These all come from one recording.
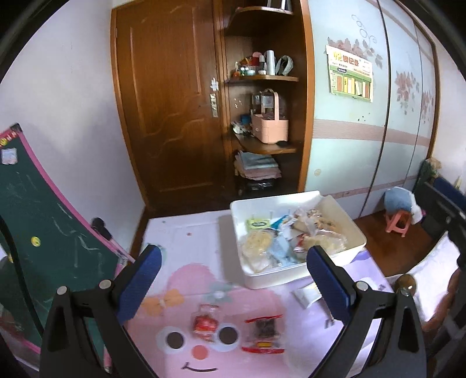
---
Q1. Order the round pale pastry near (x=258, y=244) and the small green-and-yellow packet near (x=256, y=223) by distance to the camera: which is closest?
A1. the round pale pastry

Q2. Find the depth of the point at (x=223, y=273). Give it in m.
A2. 0.42 m

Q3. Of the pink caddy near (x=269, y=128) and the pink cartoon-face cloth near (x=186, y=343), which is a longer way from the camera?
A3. the pink caddy

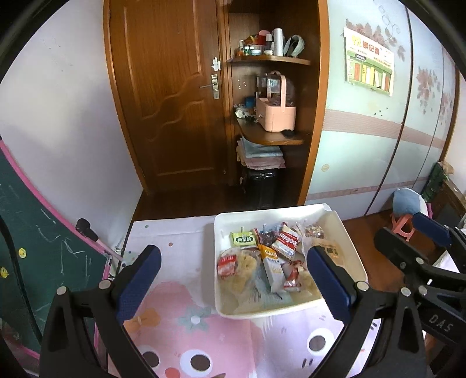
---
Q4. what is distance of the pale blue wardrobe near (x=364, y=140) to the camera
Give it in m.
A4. 0.81 m

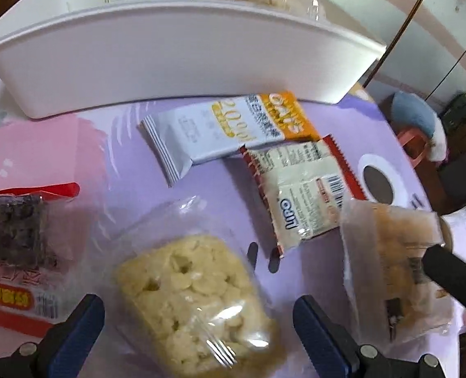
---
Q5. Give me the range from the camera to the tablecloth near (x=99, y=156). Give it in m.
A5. 0.15 m

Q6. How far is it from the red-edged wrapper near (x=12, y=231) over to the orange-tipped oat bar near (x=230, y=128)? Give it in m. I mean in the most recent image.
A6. 0.14 m

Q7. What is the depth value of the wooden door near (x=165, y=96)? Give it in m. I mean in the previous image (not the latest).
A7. 1.13 m

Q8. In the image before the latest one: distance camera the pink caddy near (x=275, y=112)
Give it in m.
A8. 0.84 m

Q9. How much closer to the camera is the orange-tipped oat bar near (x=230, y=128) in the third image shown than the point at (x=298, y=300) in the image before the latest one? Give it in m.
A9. 0.15 m

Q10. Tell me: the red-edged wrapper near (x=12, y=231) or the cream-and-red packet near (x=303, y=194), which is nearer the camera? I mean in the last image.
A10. the red-edged wrapper

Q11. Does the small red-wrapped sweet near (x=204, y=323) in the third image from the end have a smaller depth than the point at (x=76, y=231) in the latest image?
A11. no

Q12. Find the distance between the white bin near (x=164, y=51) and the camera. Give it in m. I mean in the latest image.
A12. 0.14 m

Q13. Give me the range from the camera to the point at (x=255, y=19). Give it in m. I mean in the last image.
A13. 0.13 m

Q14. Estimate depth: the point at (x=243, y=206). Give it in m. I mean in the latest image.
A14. 0.16 m

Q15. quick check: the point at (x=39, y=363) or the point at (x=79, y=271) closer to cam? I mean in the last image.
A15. the point at (x=39, y=363)

